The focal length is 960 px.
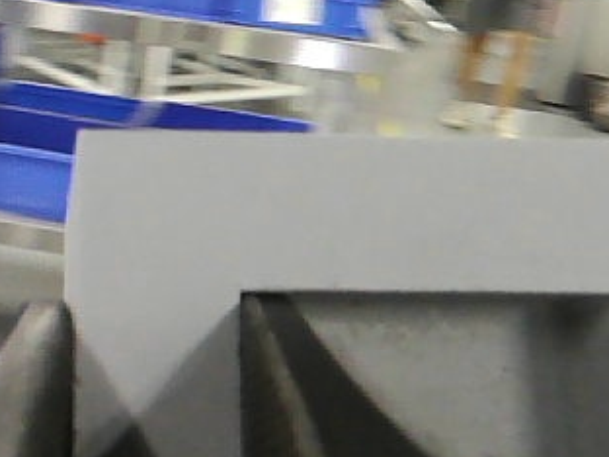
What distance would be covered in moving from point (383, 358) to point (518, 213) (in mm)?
30

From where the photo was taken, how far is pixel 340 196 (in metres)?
0.139

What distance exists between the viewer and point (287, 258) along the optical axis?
0.133m

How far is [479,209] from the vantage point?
0.149m

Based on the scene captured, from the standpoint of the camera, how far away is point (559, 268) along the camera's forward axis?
0.150m

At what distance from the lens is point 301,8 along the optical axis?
2093 millimetres

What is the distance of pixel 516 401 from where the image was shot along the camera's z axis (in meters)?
0.150

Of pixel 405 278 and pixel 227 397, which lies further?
pixel 405 278

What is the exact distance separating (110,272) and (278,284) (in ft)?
0.075

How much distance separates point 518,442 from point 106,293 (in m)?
0.066

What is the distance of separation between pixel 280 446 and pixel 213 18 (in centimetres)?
204.0

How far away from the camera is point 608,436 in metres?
0.151

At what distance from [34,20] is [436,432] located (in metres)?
1.853

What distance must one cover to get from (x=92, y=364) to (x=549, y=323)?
7.1 centimetres

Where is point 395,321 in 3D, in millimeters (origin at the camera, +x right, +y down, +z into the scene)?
(12, 13, 143)

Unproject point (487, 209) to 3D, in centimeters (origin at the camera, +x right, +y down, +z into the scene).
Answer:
(2.6, -0.3, 14.9)

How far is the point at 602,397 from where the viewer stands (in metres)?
0.152

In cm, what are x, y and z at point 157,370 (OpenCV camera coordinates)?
(-1.8, 1.7, 11.9)

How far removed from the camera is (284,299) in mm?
124
